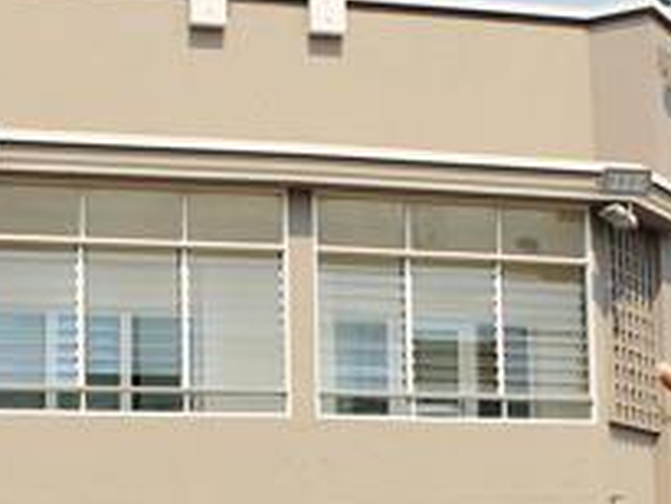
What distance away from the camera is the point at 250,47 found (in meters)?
19.8

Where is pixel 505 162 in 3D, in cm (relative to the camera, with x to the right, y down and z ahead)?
(175, -92, 1966)

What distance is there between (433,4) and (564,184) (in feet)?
7.83

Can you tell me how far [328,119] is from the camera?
1982 cm

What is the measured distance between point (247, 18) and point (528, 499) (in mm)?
5737

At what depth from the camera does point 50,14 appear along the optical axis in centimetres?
1941

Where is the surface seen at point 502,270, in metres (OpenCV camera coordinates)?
(1.75, 0.19, 20.02)

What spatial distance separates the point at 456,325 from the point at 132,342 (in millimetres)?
3396

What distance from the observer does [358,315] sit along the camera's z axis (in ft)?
64.1

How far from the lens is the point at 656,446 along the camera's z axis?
20.9 m

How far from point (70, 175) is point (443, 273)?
4015mm

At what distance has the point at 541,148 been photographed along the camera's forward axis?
2050 centimetres

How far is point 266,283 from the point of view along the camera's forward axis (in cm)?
1932

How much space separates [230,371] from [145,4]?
3858 mm

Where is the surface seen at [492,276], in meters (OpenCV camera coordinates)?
(1.64, 0.26, 19.96)

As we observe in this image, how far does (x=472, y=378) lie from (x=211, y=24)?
14.8 feet

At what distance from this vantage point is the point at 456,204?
65.4ft

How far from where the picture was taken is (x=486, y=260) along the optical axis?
65.4 feet
